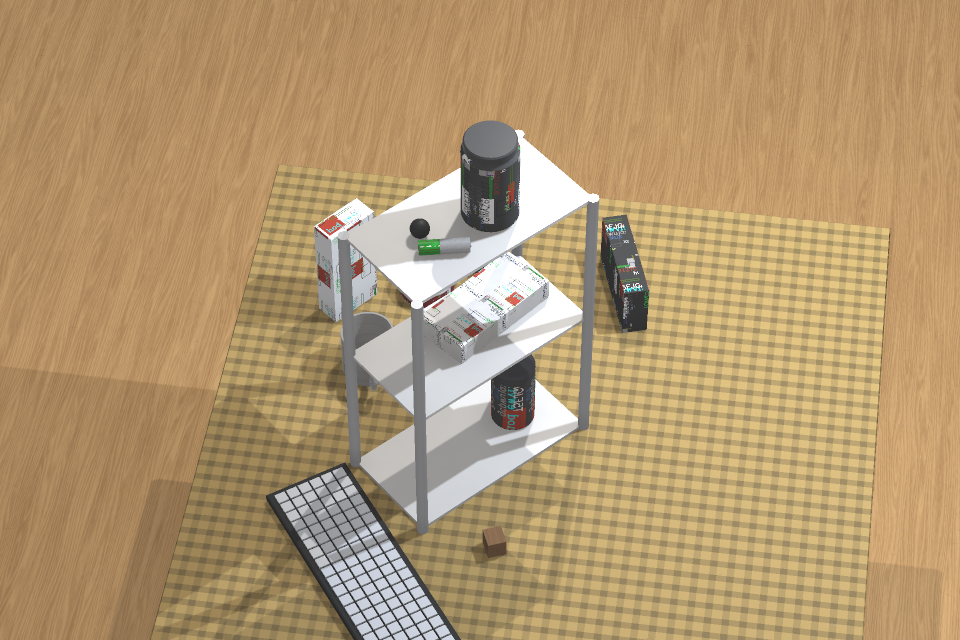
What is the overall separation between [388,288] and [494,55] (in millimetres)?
1508

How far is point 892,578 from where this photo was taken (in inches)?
193.90

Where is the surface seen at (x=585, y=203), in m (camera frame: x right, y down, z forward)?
(0.145, -0.160, 3.833)

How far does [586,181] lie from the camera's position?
5567 mm

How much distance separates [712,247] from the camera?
4453 millimetres

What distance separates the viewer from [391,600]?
3979mm

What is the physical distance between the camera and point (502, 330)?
13.114 ft

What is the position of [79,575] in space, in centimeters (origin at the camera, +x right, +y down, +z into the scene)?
(-70.6, 45.1, 493.0)

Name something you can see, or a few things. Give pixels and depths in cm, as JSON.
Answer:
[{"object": "jar", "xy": [490, 176], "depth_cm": 370.6}, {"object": "ball", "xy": [419, 228], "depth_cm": 376.7}]

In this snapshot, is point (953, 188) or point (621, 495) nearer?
point (621, 495)

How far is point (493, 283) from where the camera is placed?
158.04 inches

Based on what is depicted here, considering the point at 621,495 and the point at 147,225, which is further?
the point at 147,225

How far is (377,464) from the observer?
4.155 m

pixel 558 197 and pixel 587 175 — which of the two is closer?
pixel 558 197

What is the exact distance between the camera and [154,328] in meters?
5.311

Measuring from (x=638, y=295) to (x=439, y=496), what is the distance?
45.2cm

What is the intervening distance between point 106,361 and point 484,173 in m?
1.730

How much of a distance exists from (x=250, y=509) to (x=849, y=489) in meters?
0.884
